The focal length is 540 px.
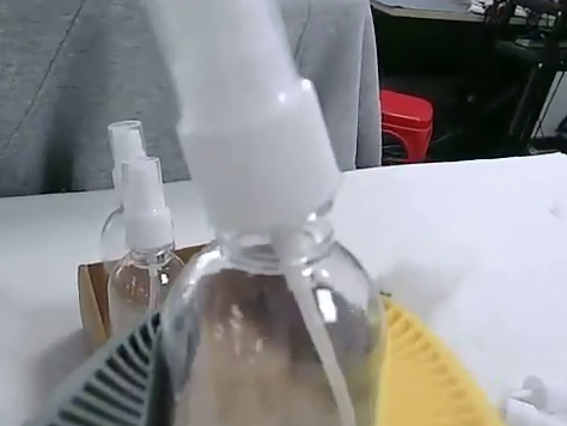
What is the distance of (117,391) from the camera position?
137 mm

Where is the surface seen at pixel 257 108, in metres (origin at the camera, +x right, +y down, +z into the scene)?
(-0.006, -0.024, 0.120)

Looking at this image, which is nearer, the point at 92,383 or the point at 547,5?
the point at 92,383

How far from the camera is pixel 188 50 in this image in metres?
0.12

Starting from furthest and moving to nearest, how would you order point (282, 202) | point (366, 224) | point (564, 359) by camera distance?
point (366, 224)
point (564, 359)
point (282, 202)

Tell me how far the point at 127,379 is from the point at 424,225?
1.459 feet

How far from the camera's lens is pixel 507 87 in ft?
7.28

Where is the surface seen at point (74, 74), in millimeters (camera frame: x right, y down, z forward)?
(-175, -116, 443)

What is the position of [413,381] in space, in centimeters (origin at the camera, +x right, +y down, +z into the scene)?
(3.3, 4.3, 14.1)

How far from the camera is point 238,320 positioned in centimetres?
14.2

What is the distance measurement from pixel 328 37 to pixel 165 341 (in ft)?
1.45

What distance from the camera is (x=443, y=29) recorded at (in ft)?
6.96

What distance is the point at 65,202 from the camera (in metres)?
0.49

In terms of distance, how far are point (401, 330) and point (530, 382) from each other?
0.837 ft

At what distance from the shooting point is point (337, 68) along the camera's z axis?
22.02 inches

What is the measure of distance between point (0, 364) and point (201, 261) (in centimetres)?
24.3

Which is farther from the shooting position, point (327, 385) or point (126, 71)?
point (126, 71)

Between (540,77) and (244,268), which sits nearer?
(244,268)

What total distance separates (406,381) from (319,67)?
45.5 centimetres

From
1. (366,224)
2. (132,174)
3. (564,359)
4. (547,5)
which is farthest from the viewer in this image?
(547,5)

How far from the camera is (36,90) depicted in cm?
44.2

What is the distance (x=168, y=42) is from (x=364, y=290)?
0.276 feet

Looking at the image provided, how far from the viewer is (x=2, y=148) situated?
1.529 ft
